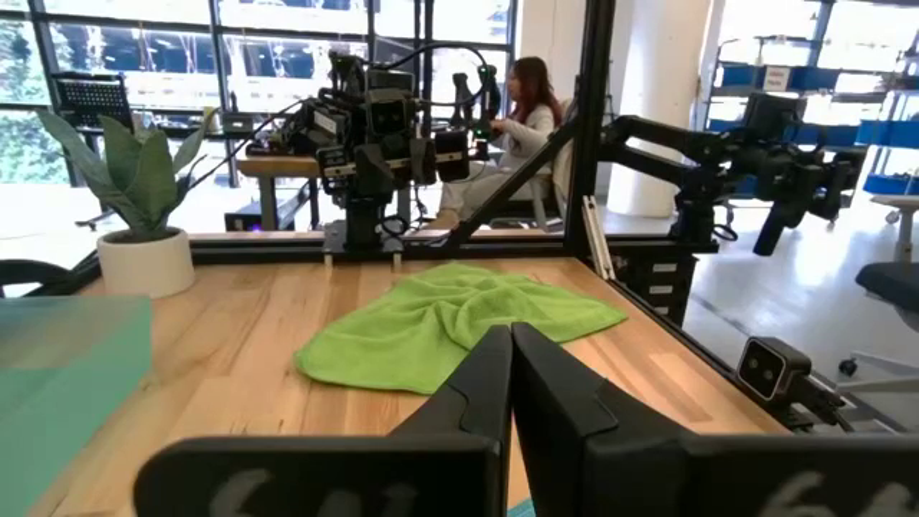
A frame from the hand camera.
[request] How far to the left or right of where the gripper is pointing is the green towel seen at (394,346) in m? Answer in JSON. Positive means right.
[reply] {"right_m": -0.084}
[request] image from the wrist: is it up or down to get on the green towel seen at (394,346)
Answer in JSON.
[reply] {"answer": "down"}
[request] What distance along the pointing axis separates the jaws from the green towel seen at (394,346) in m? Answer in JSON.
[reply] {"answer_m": 0.330}
